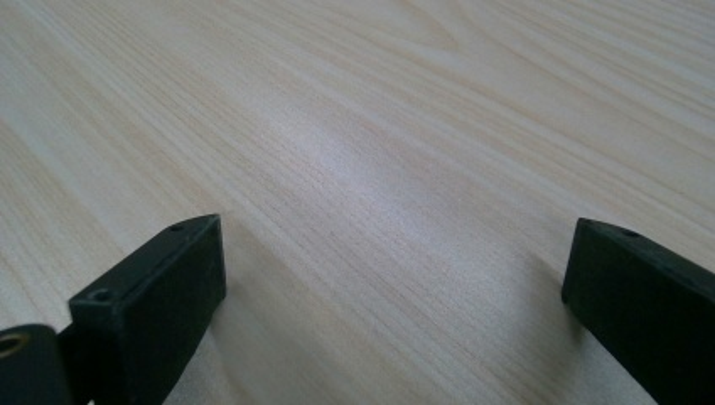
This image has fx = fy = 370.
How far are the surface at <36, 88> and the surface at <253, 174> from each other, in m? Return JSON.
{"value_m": 0.095}
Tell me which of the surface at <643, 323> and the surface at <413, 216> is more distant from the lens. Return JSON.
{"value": "surface at <413, 216>"}
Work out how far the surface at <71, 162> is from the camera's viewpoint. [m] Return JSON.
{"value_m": 0.120}
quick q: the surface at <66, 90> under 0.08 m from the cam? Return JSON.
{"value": false}
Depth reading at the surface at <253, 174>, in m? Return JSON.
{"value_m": 0.117}
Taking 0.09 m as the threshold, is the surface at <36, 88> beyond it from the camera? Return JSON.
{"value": true}
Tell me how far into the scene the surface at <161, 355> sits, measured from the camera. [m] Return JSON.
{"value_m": 0.062}
